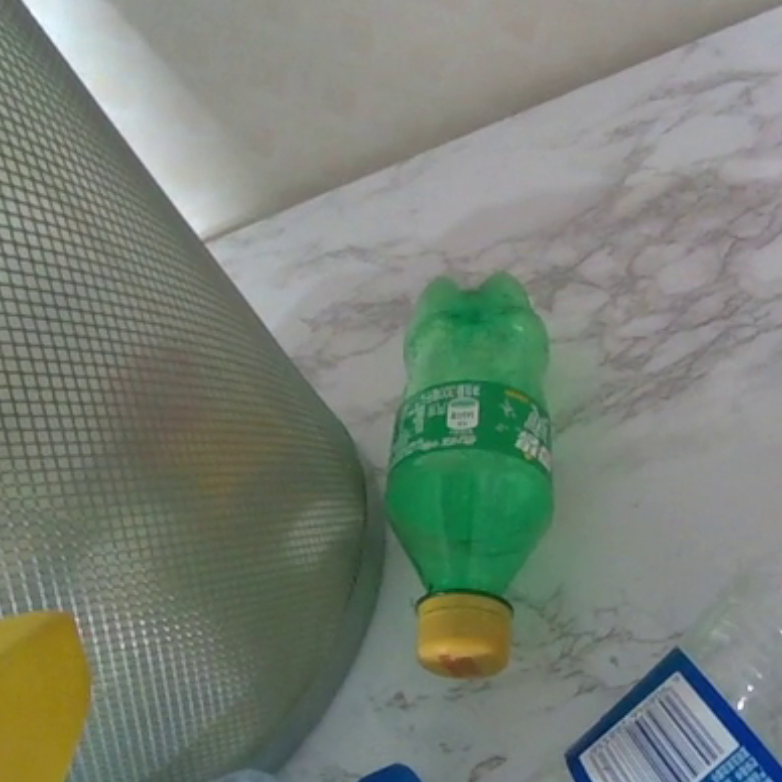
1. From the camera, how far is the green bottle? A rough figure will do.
0.27 m
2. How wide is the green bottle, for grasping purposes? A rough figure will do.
0.06 m
